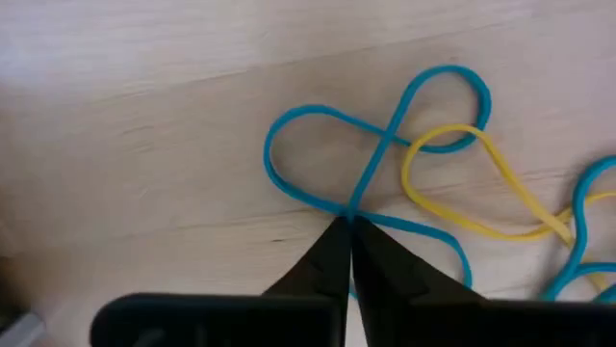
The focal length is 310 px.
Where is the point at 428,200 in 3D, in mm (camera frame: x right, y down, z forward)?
(39, 8, 102)

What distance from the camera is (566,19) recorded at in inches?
3.27

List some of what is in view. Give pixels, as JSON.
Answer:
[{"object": "twisted blue band", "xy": [318, 155]}, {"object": "yellow band", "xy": [462, 183]}]

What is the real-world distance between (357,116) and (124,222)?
86mm

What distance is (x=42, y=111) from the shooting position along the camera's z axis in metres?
0.093

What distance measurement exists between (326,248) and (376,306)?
1.8 cm

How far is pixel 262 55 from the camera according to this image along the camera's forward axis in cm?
8.7

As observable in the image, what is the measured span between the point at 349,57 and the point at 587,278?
0.117 metres

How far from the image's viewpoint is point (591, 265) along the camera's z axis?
4.30 inches

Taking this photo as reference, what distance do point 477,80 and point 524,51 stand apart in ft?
0.048

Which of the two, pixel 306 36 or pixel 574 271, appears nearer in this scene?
pixel 306 36

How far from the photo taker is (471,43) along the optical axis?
8.5 cm

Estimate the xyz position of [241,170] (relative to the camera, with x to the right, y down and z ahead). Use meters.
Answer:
(-0.022, -0.002, 0.099)

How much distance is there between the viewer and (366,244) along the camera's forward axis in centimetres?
8.2

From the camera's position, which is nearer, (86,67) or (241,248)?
(86,67)

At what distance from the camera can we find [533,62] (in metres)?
0.087

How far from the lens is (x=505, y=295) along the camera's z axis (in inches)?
4.61
